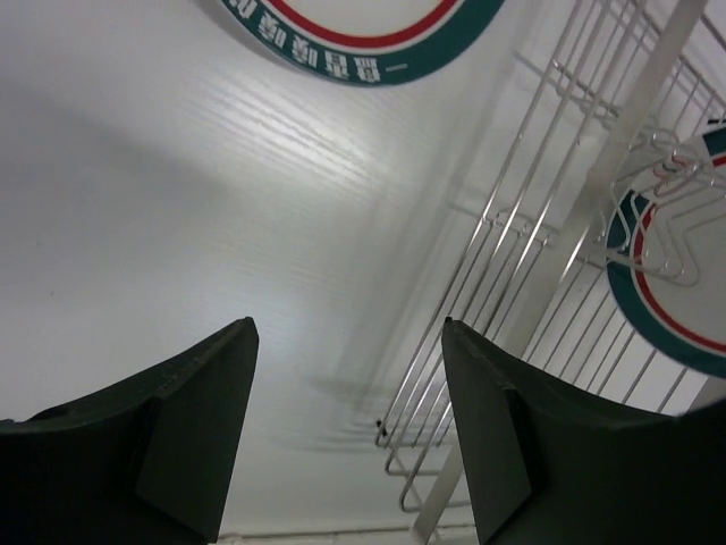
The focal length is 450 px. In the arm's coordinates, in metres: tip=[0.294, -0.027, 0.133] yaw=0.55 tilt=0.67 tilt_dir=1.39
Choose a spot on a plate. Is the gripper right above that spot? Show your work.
Plate: at (669, 221)
Spot straight below the gripper: (248, 229)
Offset right in the picture ≈ 0.335 m
Offset up in the picture ≈ -0.027 m
Picture right, in the arm's axes = (cos(yaw), sin(yaw)) = (cos(0.55), sin(0.55)) = (0.853, 0.523)
Picture up, in the arm's axes = (-sin(yaw), cos(yaw)) = (-0.523, 0.853)
Move = offset right × picture right + offset up × picture up = 0.335 × (0.853, 0.523) + (-0.027) × (-0.523, 0.853) = (0.300, 0.152) m
New position = tip + move = (0.294, -0.027) + (0.300, 0.152) = (0.594, 0.125) m
Length of the move = √(0.300² + 0.152²) = 0.336 m
Lined up (within 0.02 m)? 0.336 ≥ 0.02, so no
